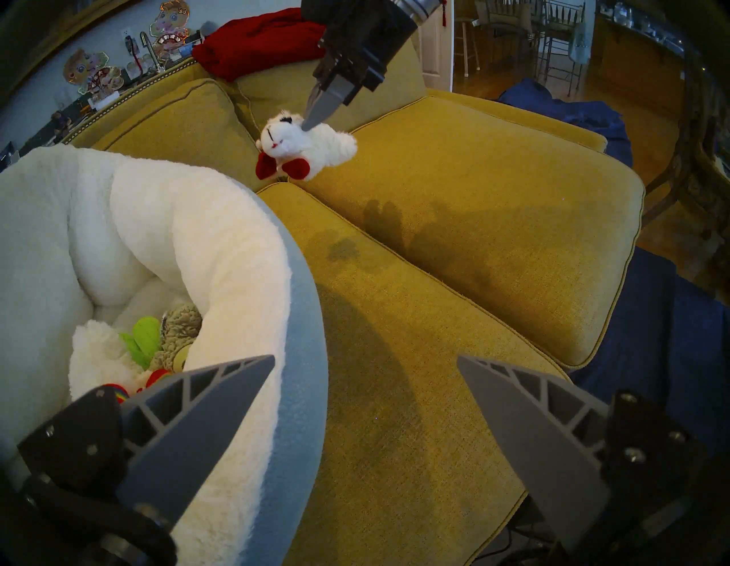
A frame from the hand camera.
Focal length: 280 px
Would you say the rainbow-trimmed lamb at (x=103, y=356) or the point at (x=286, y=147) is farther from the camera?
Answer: point at (x=286, y=147)
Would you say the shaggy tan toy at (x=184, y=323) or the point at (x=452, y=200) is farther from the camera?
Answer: point at (x=452, y=200)
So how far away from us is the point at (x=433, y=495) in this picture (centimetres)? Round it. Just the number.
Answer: 25
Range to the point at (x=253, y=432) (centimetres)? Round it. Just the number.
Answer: 13
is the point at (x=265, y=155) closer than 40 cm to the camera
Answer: yep
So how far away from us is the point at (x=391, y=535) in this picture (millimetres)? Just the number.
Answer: 230
